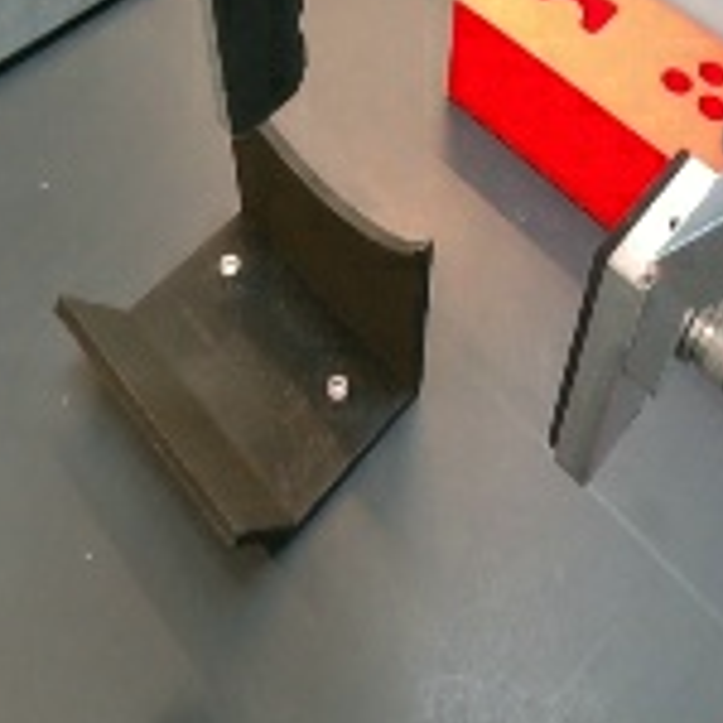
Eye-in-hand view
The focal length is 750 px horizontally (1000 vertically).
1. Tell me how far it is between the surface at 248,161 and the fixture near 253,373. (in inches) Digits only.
3.0
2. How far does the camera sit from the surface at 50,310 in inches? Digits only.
14.5
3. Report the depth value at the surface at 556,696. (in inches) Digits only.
11.1
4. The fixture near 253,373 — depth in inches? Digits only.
13.5
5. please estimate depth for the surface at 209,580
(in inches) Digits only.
12.0
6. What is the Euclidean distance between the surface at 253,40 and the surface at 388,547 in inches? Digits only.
7.5
